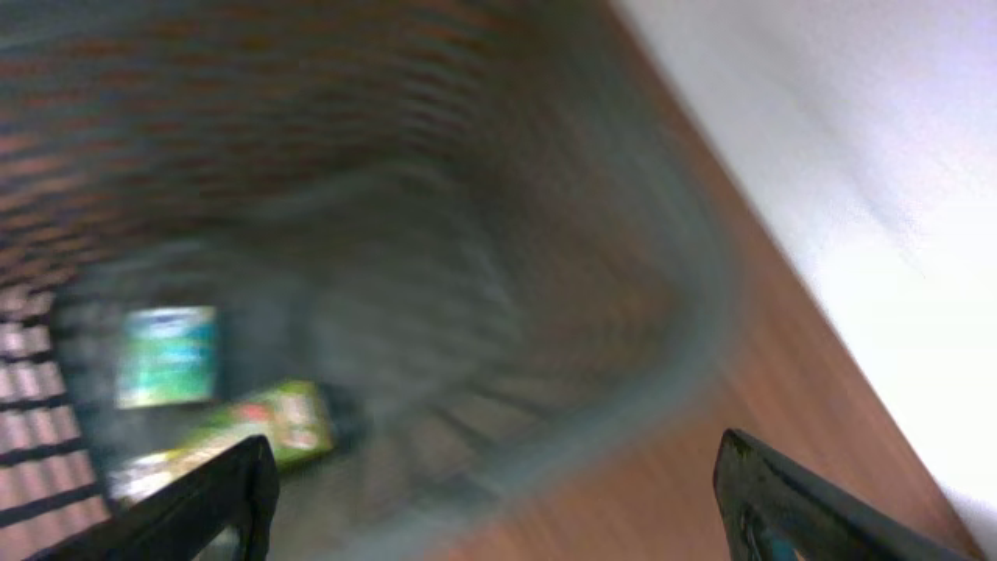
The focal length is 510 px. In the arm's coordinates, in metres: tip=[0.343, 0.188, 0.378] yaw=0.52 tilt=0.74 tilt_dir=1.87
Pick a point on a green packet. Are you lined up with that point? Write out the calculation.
Green packet: at (167, 365)
Spot straight below the gripper: (414, 426)
Gap right in the picture ≈ -0.202 m
Gap up in the picture ≈ 0.045 m
Picture right, in the arm's axes = (cos(yaw), sin(yaw)) = (cos(0.52), sin(0.52)) = (0.868, 0.497)
Picture up, in the arm's axes = (-sin(yaw), cos(yaw)) = (-0.497, 0.868)
Move = gap right × picture right + gap up × picture up = -0.202 × (0.868, 0.497) + 0.045 × (-0.497, 0.868) = (-0.198, -0.061) m
Goal = tip + move = (0.343, 0.188) + (-0.198, -0.061) = (0.145, 0.127) m
Length of the move = √((-0.198)² + (-0.061)²) = 0.207 m
Lined up (within 0.02 m)? 0.207 ≥ 0.02, so no
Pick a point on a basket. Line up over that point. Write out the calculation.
Basket: at (379, 172)
Spot straight below the gripper: (414, 426)
Gap right in the picture ≈ -0.047 m
Gap up in the picture ≈ 0.236 m
Picture right, in the arm's axes = (cos(yaw), sin(yaw)) = (cos(0.52), sin(0.52)) = (0.868, 0.497)
Picture up, in the arm's axes = (-sin(yaw), cos(yaw)) = (-0.497, 0.868)
Move = gap right × picture right + gap up × picture up = -0.047 × (0.868, 0.497) + 0.236 × (-0.497, 0.868) = (-0.158, 0.181) m
Goal = tip + move = (0.343, 0.188) + (-0.158, 0.181) = (0.185, 0.369) m
Length of the move = √((-0.158)² + 0.181²) = 0.240 m
Lined up before moving (within 0.02 m)? 0.240 ≥ 0.02, so no
